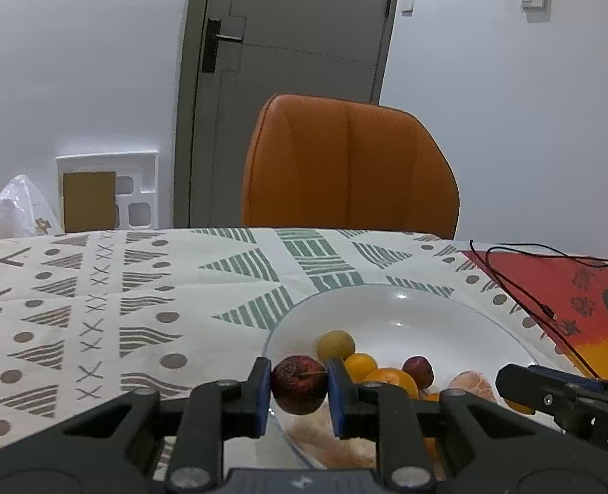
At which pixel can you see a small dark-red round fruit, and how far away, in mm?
(299, 384), 122 mm

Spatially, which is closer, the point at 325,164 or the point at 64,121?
the point at 325,164

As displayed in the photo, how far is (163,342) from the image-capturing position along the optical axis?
0.253 meters

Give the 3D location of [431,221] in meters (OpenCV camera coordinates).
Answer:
(0.270, -0.057, 0.767)

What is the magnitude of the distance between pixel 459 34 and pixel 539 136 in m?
0.524

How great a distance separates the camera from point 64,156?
1330 millimetres

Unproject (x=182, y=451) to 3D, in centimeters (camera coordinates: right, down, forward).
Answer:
(-2.4, 4.0, 6.4)

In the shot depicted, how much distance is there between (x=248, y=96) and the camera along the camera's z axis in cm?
149.7

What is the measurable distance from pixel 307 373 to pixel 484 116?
1.180 m

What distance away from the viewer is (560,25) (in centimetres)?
69.9

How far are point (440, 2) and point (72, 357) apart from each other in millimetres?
1557

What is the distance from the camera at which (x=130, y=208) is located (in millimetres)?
1515

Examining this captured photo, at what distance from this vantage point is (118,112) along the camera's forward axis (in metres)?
1.356

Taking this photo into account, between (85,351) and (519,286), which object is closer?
(85,351)

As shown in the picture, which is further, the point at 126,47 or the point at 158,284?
the point at 126,47

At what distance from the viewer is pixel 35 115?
122.5cm

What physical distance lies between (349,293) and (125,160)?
144.3 cm

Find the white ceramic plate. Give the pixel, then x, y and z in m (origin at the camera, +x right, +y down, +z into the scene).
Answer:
(406,314), at (0.084, 0.054, 0.297)

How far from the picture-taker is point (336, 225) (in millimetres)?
744
